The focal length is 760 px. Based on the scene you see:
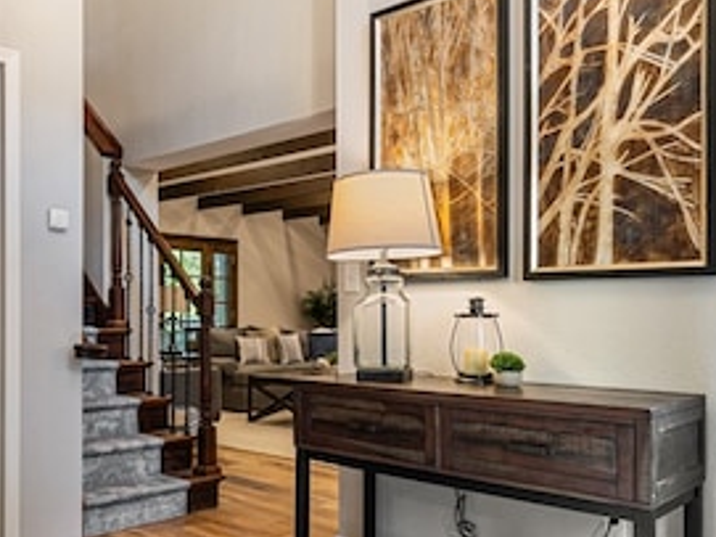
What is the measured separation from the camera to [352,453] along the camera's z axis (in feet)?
8.64

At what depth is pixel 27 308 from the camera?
117 inches

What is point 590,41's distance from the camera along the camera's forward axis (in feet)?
8.87

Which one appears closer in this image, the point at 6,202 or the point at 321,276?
the point at 6,202

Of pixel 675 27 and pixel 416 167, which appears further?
pixel 416 167

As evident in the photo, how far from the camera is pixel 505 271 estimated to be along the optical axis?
288cm

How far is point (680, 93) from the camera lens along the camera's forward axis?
8.26 feet

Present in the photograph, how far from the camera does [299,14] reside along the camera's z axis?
13.8ft

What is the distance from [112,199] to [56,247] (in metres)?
1.91

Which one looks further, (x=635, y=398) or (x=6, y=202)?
(x=6, y=202)

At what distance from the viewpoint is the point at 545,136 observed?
9.16 ft

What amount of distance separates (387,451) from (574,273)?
0.87 meters

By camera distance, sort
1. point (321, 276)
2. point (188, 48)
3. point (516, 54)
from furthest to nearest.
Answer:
1. point (321, 276)
2. point (188, 48)
3. point (516, 54)

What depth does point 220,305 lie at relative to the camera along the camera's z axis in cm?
1033

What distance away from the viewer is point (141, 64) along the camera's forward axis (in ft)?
17.3

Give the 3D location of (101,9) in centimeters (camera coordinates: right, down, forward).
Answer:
(-196, -195, 571)

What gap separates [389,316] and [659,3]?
55.2 inches

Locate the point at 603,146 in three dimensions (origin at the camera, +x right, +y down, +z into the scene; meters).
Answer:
(0.77, -0.38, 2.66)

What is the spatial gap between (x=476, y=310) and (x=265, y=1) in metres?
2.55

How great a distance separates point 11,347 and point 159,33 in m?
2.95

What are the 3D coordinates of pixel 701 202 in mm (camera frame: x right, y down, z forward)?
(993, -184, 2458)

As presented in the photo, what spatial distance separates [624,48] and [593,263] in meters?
0.68

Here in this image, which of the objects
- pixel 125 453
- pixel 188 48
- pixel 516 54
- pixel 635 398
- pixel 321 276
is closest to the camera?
pixel 635 398
